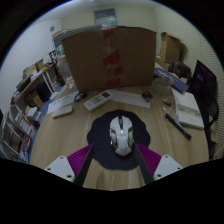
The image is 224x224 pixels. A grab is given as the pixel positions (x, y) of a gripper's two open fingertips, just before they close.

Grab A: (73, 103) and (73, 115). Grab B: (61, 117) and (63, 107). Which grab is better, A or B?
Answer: B

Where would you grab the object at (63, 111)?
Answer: [[62, 118], [64, 106]]

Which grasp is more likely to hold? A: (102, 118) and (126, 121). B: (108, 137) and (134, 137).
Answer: B

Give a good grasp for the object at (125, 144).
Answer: [[107, 136], [135, 135]]

